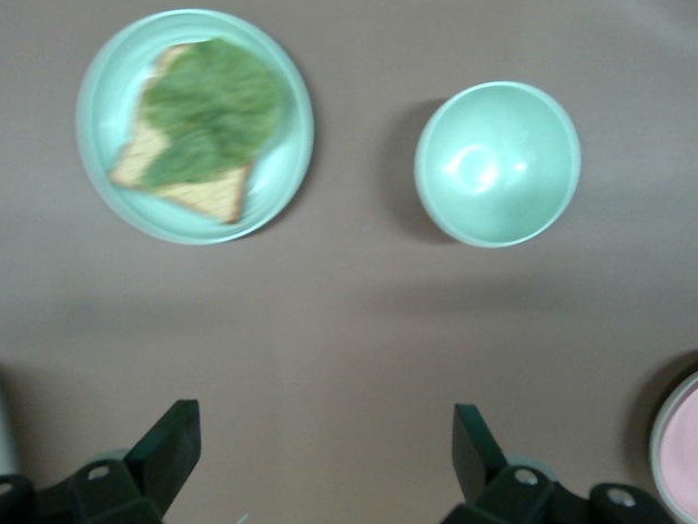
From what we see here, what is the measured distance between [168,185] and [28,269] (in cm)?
17.2

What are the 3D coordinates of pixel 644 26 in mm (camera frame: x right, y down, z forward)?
(271, -217, 390)

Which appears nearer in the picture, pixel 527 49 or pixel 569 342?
pixel 527 49

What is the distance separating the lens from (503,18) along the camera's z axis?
1.273 feet

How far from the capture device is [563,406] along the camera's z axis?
1.461 feet

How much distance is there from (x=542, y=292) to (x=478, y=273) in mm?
68

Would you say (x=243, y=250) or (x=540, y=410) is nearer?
(x=243, y=250)

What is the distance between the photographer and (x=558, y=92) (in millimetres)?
398

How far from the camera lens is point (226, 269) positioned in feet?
1.38

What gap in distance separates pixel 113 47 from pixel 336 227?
0.25 metres

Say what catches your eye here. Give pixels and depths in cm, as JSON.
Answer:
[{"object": "pink plate", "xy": [686, 451], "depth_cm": 44.1}]

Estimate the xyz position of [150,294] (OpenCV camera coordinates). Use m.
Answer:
(-0.194, 0.032, 0.422)

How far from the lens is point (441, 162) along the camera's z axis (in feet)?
1.28

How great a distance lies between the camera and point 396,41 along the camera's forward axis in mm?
390

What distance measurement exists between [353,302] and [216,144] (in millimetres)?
191

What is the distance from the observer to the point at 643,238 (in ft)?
1.38

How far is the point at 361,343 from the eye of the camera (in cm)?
43.2

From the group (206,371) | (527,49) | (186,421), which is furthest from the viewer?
(206,371)
